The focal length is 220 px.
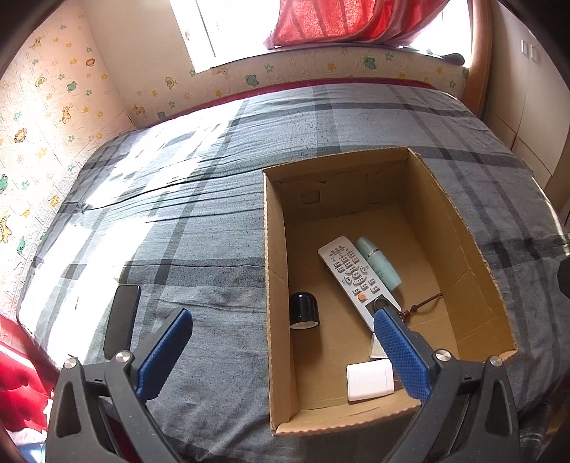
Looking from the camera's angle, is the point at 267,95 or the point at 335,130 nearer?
the point at 335,130

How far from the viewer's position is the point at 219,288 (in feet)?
1.038

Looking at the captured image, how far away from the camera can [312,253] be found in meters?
0.318

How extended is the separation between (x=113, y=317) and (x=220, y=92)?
1.330 meters

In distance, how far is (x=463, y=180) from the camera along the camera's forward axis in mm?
338

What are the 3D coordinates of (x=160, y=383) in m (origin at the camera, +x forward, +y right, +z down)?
(0.066, -0.048, 0.055)

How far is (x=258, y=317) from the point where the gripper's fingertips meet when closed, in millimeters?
163

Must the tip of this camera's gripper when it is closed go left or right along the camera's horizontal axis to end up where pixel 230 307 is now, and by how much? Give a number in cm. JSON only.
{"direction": "left", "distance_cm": 7.2}

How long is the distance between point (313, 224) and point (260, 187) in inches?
6.28

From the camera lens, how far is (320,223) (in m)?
0.341

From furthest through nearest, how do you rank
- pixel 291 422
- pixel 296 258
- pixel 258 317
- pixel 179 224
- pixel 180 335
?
pixel 179 224
pixel 296 258
pixel 258 317
pixel 291 422
pixel 180 335

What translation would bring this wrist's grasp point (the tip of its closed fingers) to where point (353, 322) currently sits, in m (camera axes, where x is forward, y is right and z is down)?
(0.120, 0.090, 0.059)

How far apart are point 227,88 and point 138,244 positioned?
45.26 inches

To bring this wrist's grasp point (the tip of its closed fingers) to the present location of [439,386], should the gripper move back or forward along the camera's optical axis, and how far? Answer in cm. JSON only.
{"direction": "back", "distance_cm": 8.3}

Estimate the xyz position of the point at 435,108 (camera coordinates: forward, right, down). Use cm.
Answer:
(53.7, 56.6, -50.6)

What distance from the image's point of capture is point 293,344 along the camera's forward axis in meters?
0.251

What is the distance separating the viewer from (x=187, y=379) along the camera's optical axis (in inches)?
9.28

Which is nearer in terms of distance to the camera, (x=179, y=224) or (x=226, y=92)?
(x=179, y=224)

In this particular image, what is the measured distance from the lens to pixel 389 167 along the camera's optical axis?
0.274m

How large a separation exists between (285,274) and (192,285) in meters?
0.188

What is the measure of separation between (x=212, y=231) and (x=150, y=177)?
0.411 meters

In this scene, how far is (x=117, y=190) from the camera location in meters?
0.628

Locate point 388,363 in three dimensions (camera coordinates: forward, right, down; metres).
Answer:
(0.190, 0.115, 0.125)

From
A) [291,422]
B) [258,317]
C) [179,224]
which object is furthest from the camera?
[179,224]

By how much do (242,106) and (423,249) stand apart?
82.4 centimetres

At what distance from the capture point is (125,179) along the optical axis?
0.658 m

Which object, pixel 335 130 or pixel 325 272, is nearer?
pixel 325 272
